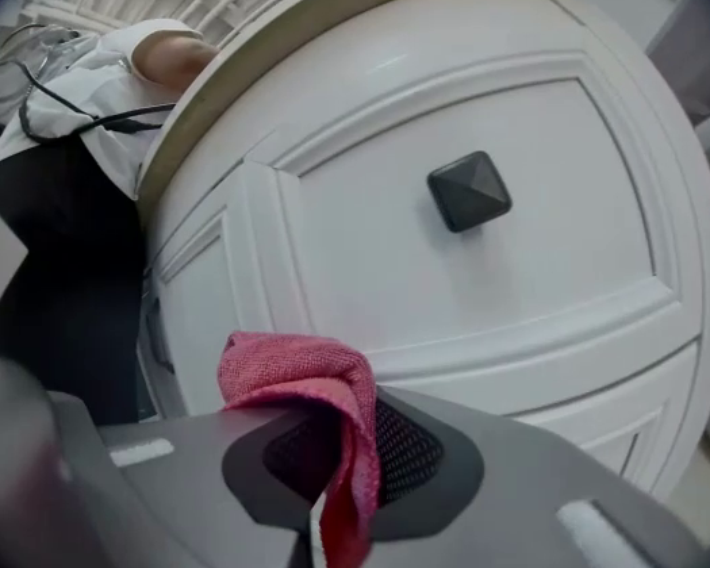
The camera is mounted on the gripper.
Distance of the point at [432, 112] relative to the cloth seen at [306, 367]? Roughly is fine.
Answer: 15 centimeters
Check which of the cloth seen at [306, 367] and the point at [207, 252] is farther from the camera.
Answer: the point at [207, 252]
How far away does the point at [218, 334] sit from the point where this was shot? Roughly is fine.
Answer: 18 centimeters
